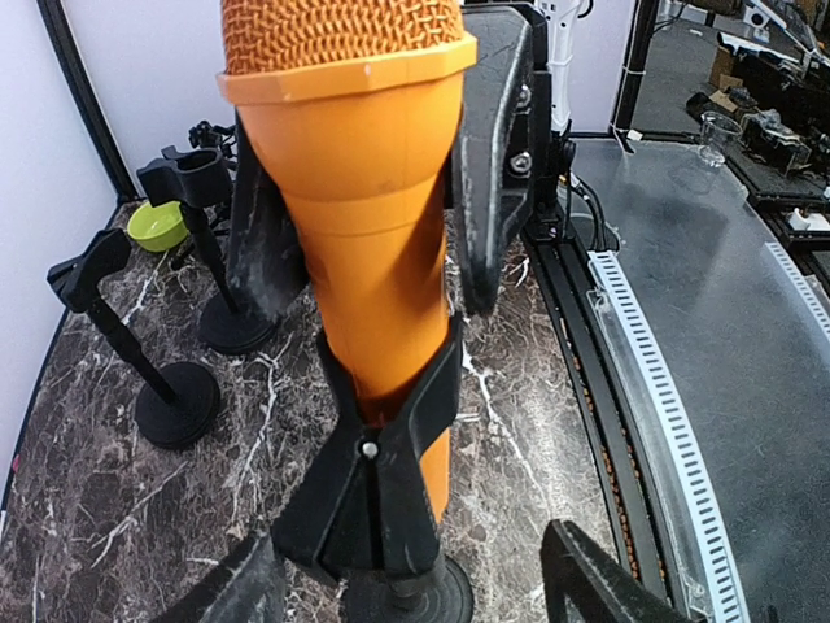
How far is it from the fingertips to the orange microphone seen at [344, 87]? Reply in plain English.
Close to 9.5 cm.
Right or left: which way to slide the gripper toward the black stand seen at [177, 405]? Reply in plain English.
Left, that's it.
How far does the hand need to go straight ahead to be even with the black stand seen at [177, 405]? Reply in plain English.
Approximately 30.2 cm.
